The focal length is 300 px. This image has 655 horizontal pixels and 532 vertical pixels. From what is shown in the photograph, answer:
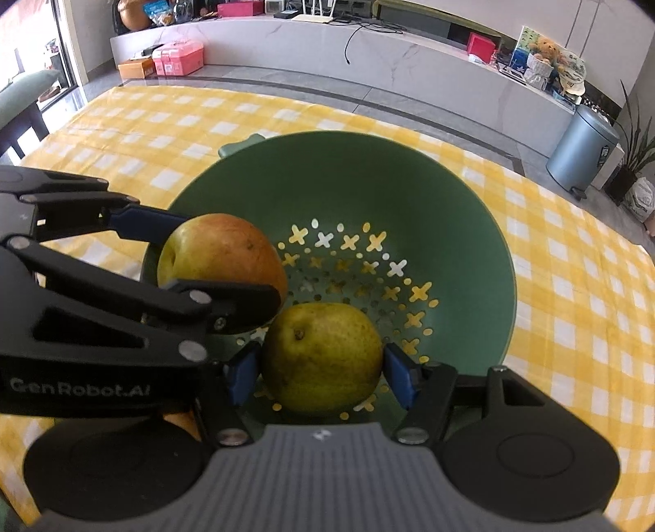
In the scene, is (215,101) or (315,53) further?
(315,53)

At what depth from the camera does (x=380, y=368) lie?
13.2 cm

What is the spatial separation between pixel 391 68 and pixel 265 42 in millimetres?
687

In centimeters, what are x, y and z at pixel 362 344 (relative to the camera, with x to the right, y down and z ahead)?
(1.7, 2.9, 12.7)

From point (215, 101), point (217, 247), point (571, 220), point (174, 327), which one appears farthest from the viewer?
point (215, 101)

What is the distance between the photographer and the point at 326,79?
1.352 m

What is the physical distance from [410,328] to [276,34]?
1.669 meters

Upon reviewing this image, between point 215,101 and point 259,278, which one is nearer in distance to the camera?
point 259,278

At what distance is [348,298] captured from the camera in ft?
0.734

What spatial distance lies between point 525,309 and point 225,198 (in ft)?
0.872

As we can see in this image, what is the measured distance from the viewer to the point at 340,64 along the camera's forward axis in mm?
1279

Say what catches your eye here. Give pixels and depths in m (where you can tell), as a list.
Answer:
- dark chair [20,119]
- green-yellow pear [321,359]: 0.119 m
- red-yellow pear [220,253]: 0.123 m

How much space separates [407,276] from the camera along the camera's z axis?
0.222 metres

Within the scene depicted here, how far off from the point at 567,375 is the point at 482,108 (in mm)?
1448

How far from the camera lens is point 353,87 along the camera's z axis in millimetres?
1316

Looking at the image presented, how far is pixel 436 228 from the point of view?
0.202 meters

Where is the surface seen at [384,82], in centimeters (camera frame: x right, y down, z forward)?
(30.7, -96.2, 128.9)

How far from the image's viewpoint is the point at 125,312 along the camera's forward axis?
7.1 cm
